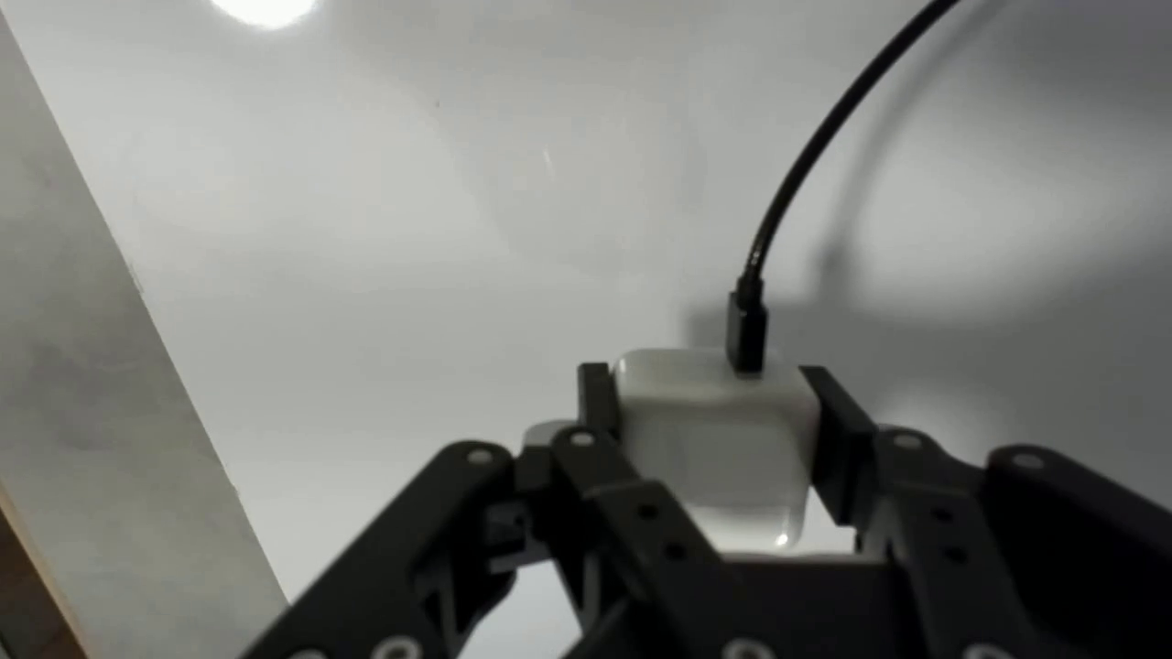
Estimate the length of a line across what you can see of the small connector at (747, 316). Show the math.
True size ≈ 2.2 cm
Edge pixels: (744, 375), (749, 280)
Size in pixels = √((749 − 744)² + (375 − 280)²) = 95 px
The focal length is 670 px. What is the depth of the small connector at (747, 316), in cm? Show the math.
Depth = focal length × true size / size in pixels = 670 × 2.2 / 95 = 15.5 cm
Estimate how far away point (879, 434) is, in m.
0.13
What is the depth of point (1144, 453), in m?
0.22
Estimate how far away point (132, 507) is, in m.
0.27
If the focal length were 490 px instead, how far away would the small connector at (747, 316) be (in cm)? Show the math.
Depth = focal length × true size / size in pixels = 490 × 2.2 / 95 = 11.3 cm
